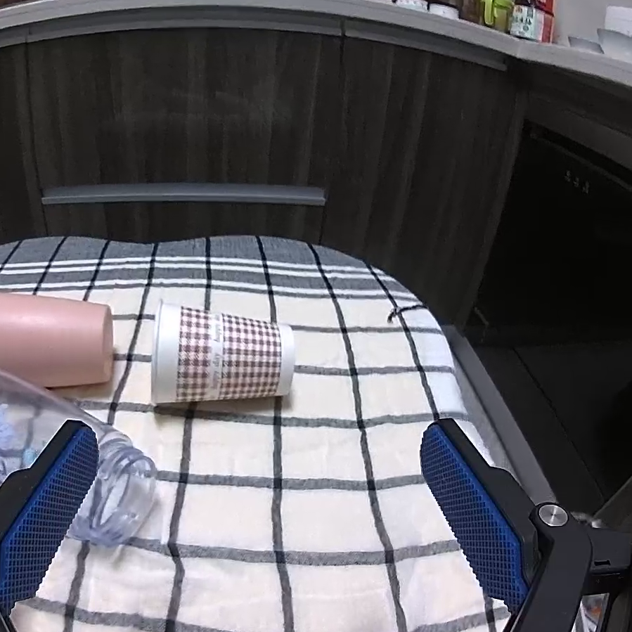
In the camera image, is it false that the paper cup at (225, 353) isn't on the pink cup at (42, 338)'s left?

No.

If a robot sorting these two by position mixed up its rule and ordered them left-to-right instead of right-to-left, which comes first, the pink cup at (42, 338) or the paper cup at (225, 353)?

The pink cup.

